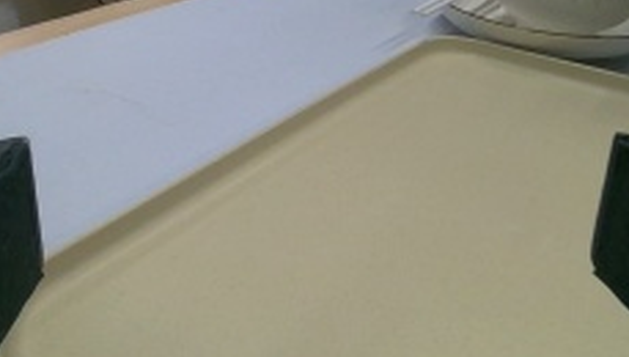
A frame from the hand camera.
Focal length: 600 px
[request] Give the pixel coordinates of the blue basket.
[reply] I can't answer that: there isn't a blue basket in the photo.
[request] Can you tell how far the spot at pixel (380, 352) is from the camera?
[reply] 21.2 centimeters
[request] Locate the tray and estimate the distance from the camera (cm).
[reply] (438, 207), 28.6 centimeters
